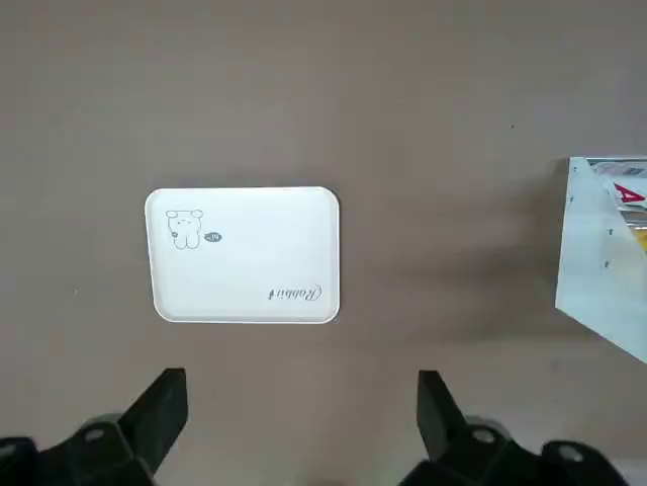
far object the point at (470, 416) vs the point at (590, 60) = point at (470, 416)
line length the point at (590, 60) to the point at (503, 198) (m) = 0.22
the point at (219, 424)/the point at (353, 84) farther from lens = point at (219, 424)
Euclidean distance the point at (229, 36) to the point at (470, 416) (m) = 0.72
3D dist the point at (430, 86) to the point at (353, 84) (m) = 0.11
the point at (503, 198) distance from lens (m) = 0.60
